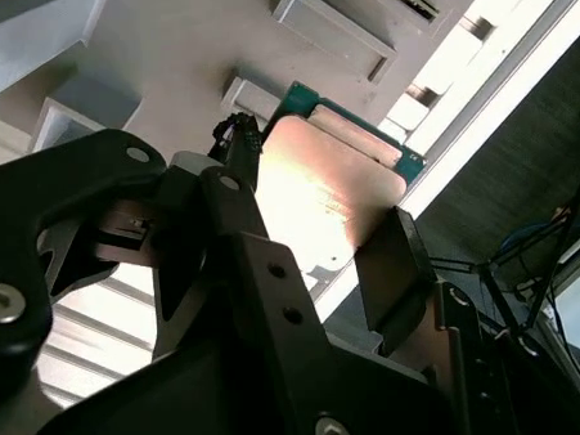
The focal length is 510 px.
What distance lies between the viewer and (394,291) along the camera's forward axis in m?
0.137

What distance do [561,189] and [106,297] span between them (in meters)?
1.210

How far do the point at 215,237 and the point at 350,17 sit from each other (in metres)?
0.167

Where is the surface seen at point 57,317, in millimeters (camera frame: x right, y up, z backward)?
(-155, -67, -336)

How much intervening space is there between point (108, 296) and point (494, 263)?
1062 millimetres

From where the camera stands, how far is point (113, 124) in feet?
0.737

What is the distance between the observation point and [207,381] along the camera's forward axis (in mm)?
73

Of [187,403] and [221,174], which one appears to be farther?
[221,174]

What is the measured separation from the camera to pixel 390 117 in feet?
0.868

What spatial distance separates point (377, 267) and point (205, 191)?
0.063 m

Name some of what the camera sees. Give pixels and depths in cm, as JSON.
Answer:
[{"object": "cpu", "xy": [324, 193], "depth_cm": 15.1}]

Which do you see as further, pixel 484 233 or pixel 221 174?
pixel 484 233

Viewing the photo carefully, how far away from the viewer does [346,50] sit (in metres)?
0.232

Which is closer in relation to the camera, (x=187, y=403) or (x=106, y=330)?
(x=187, y=403)

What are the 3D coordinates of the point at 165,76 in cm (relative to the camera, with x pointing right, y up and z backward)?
(-6.0, 6.8, -24.6)

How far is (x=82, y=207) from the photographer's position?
0.092 meters

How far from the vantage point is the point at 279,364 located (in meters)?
0.071

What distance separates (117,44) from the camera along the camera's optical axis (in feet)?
0.782
